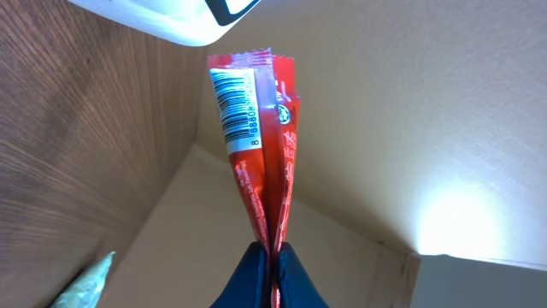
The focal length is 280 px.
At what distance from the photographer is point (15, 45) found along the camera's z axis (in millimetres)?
112

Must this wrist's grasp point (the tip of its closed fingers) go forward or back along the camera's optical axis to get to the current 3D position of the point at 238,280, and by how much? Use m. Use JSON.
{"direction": "back", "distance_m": 0.029}

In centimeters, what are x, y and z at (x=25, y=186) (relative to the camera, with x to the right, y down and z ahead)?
(-14.8, 2.0, 16.5)

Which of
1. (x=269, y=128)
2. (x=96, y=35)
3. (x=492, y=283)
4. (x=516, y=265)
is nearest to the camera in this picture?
(x=269, y=128)

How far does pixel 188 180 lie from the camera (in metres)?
0.704

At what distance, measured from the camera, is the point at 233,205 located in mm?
710

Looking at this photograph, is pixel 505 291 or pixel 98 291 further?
pixel 505 291

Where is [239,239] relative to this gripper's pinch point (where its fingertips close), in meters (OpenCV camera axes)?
(-0.078, 0.181, 0.595)

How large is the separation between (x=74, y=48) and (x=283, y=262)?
0.152 metres

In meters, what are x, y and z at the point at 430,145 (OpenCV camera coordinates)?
(0.193, -0.010, 0.334)

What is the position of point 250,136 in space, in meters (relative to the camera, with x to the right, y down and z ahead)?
(-0.007, -0.005, 0.091)

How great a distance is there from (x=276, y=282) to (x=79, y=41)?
6.07 inches

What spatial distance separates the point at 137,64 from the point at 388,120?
26.9 centimetres

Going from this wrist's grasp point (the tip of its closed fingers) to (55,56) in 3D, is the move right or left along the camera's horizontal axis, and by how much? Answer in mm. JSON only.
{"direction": "left", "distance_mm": 105}

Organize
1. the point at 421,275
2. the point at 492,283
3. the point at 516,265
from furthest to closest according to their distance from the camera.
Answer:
the point at 421,275
the point at 492,283
the point at 516,265

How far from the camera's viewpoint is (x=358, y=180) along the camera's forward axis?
502 millimetres

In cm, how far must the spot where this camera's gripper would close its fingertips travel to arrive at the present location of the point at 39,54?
13.5

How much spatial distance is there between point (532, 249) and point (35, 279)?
69.6 centimetres

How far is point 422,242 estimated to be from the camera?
2.169 ft

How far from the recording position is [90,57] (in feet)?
0.521

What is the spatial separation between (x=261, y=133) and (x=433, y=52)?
0.209 meters

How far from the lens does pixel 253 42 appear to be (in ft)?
1.022

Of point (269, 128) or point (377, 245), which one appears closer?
point (269, 128)

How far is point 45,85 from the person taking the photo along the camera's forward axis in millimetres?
138

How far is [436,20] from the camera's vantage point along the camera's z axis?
0.206 metres

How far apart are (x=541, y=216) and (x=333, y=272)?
0.457 meters

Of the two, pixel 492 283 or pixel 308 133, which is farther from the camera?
pixel 492 283
